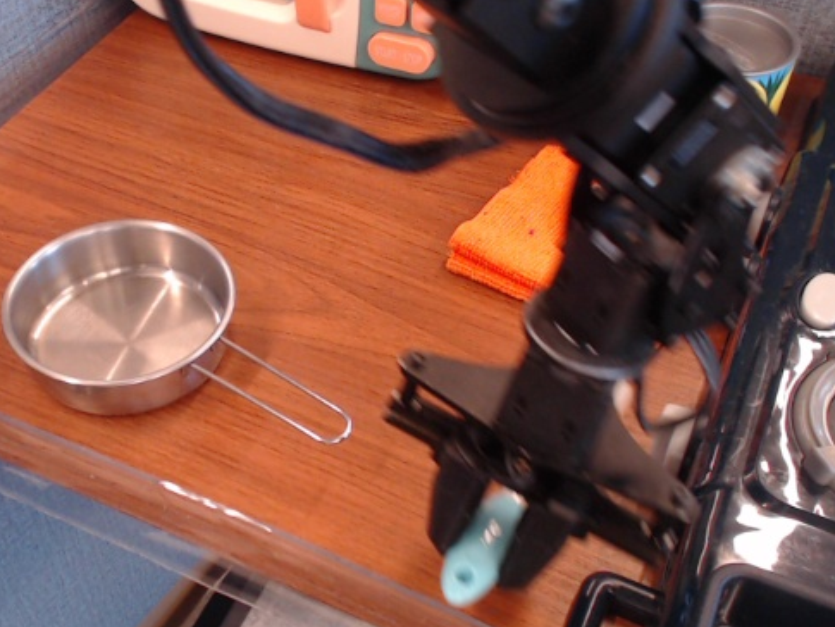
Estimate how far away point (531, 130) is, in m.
0.20
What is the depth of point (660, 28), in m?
0.19
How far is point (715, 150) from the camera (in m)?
0.24
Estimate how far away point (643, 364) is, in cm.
29.8
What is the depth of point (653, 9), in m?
0.19
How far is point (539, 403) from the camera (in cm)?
31.7
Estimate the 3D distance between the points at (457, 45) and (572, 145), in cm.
3.5
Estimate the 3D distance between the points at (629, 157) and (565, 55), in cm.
5.2
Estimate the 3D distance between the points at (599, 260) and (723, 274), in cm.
3.2
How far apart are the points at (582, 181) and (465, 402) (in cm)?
8.6
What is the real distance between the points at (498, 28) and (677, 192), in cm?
8.5
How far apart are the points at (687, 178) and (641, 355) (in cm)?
7.6
